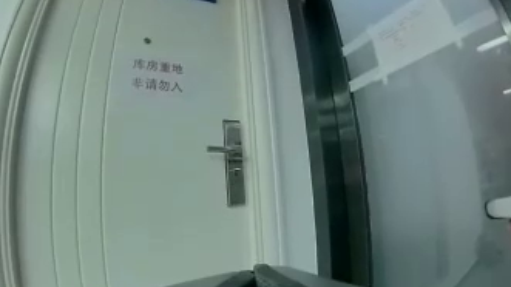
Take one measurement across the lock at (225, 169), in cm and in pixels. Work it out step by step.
Physical size: about 32.9 cm
Endpoints: (223, 121), (228, 205)
Size in the image = sqrt((228 - 223)^2 + (205 - 121)^2) = 84 px
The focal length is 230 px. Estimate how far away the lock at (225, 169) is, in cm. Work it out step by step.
Depth = focal length * physical size / size in the image = 230 * 32.9 / 84 = 90.1 cm
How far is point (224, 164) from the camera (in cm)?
87.5
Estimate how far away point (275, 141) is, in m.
0.95
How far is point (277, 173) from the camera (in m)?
0.92
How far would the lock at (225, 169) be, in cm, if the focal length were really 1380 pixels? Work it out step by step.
Depth = focal length * physical size / size in the image = 1380 * 32.9 / 84 = 540.5 cm
